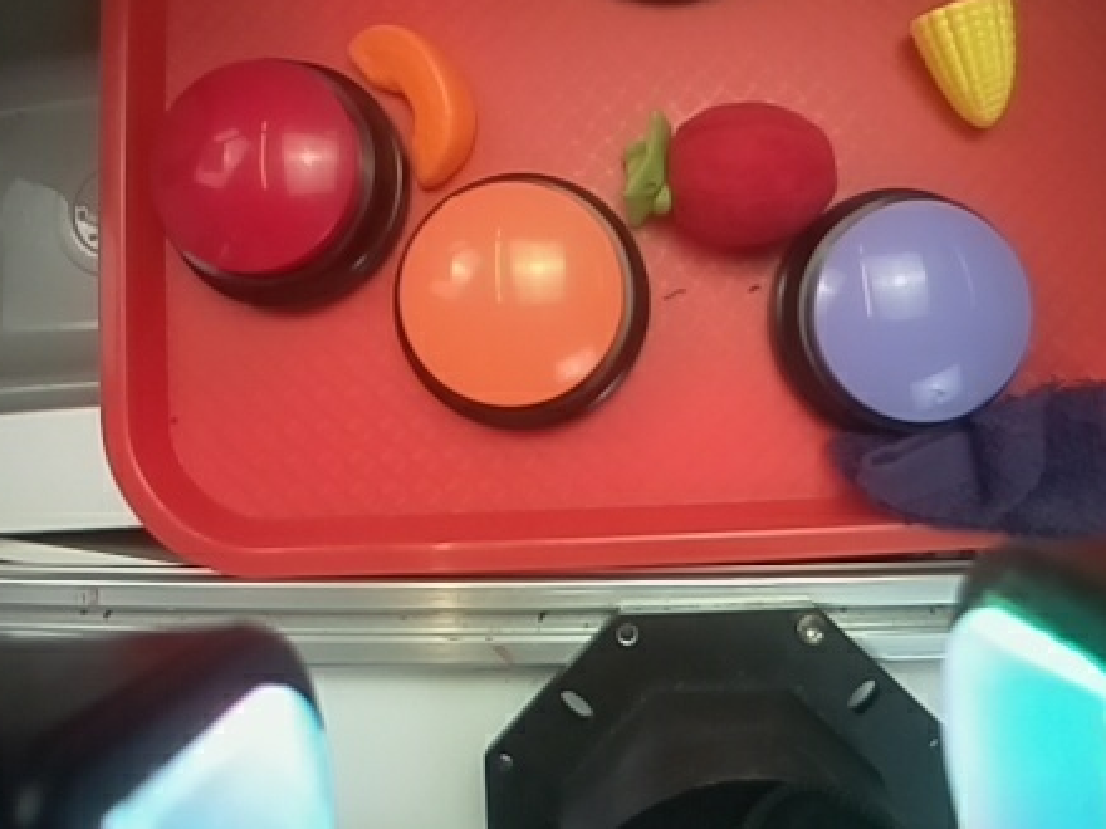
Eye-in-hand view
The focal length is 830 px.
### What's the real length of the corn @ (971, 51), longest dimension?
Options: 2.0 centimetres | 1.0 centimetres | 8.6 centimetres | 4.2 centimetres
4.2 centimetres

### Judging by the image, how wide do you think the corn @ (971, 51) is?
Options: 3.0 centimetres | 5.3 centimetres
3.0 centimetres

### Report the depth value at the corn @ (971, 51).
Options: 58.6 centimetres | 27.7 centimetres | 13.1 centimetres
27.7 centimetres

